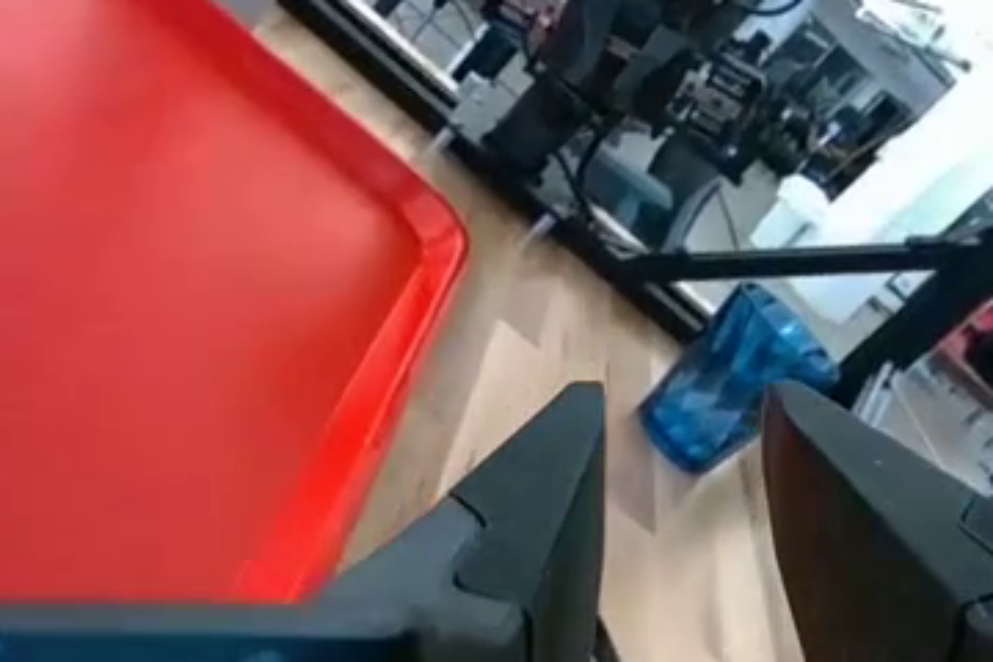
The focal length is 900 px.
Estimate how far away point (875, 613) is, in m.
0.074
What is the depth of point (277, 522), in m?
0.303
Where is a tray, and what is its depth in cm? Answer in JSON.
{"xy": [95, 263], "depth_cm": 33.6}
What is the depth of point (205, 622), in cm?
3.4
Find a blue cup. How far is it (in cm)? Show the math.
Pixel: (757, 348)
Edges: (666, 454), (799, 321)
Size in the image = √((799 - 666)² + (454 - 321)²) = 188 px
Actual size ≈ 12.6 cm
Depth = focal length × actual size / size in the image = 900 × 12.6 / 188 = 60.3 cm
